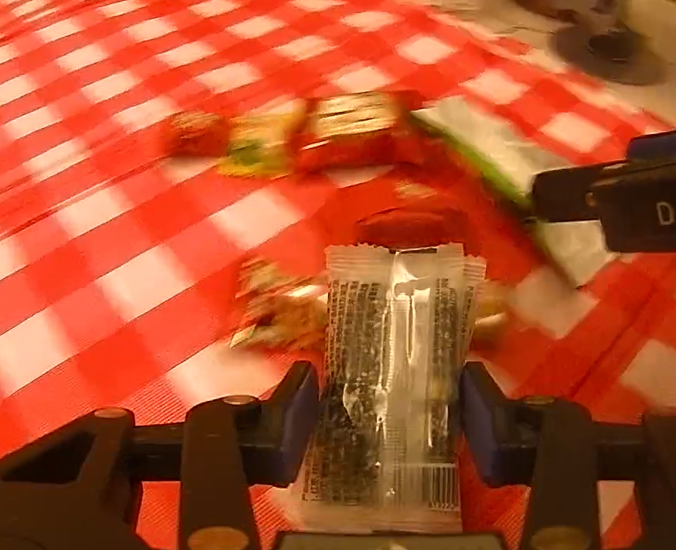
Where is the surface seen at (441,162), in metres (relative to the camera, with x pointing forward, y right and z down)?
(0.257, 0.046, -0.051)

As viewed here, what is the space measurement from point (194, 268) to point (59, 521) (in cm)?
17.3

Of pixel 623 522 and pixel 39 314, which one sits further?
pixel 39 314

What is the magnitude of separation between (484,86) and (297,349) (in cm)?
20.5

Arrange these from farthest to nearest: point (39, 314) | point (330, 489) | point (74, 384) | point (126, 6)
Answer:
point (126, 6), point (39, 314), point (74, 384), point (330, 489)

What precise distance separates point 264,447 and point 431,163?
18.6 cm

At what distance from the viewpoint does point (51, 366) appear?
198 mm

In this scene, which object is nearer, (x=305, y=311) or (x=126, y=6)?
(x=305, y=311)

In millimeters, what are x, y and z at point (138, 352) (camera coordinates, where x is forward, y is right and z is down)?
(204, -73, 29)

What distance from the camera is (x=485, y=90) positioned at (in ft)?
1.045

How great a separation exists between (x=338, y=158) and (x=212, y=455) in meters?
0.195

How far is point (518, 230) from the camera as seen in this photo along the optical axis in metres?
0.241

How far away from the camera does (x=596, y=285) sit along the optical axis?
22.0 centimetres

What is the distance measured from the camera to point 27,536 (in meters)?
0.060

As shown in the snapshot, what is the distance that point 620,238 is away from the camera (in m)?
0.148

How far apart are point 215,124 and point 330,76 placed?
88mm

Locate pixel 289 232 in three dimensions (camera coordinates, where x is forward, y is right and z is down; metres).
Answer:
(0.245, -0.020, -0.018)

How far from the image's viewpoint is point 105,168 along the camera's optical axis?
0.902ft

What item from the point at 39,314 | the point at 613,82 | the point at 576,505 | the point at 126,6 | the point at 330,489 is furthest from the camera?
the point at 126,6

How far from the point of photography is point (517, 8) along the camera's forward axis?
0.417m

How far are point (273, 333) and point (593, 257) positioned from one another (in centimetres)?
12.6

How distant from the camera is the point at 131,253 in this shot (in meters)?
0.237
